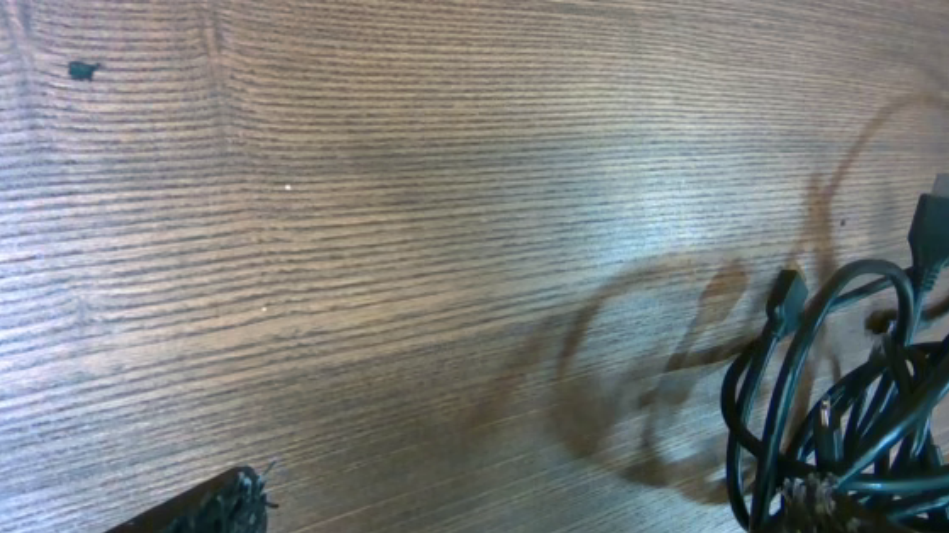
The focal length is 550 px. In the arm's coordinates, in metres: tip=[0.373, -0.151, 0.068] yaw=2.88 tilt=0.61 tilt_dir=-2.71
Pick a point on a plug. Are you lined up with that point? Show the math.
Plug: pixel (937, 246)
Where the gripper would land if lowered vertically: (402, 396)
Offset right in the picture ≈ 0.268 m
Offset up in the picture ≈ 0.052 m
Picture right, in the arm's axes = (cos(yaw), sin(yaw)) = (cos(2.88), sin(2.88)) = (-0.966, 0.259)
Picture up, in the arm's axes = (-sin(yaw), cos(yaw)) = (-0.259, -0.966)
Move = offset right × picture right + offset up × picture up = 0.268 × (-0.966, 0.259) + 0.052 × (-0.259, -0.966) = (-0.272, 0.019) m
Target = tip + move = (0.373, -0.151) + (-0.272, 0.019) = (0.101, -0.132) m
Distance to move = √((-0.272)² + 0.019²) = 0.273 m
Lined up (within 0.02 m)? 0.273 ≥ 0.02, so no
